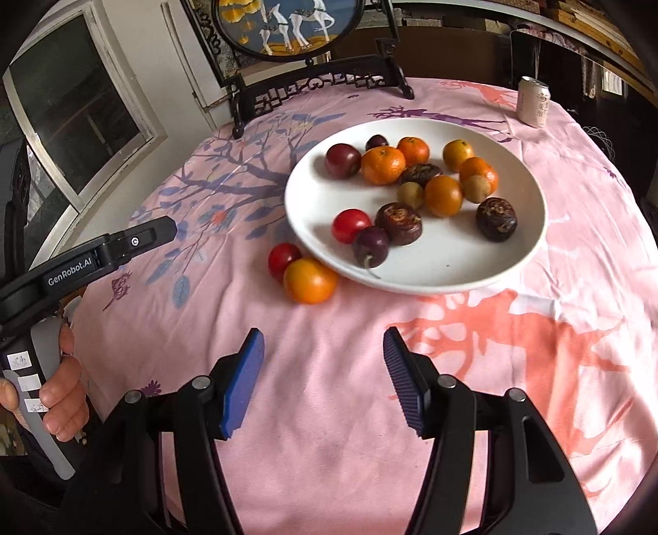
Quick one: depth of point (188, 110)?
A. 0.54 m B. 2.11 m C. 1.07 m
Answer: C. 1.07 m
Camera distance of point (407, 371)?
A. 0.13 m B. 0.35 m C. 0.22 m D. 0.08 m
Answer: D. 0.08 m
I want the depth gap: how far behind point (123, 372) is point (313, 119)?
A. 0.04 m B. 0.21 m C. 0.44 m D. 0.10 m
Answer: B. 0.21 m
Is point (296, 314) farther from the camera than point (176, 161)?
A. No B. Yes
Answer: A. No
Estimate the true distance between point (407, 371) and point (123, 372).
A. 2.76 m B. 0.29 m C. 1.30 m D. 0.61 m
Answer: B. 0.29 m
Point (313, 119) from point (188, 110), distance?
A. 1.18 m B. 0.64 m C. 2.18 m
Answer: A. 1.18 m
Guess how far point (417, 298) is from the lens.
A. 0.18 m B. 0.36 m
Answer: A. 0.18 m
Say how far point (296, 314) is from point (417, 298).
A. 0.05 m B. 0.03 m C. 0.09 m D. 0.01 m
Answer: C. 0.09 m
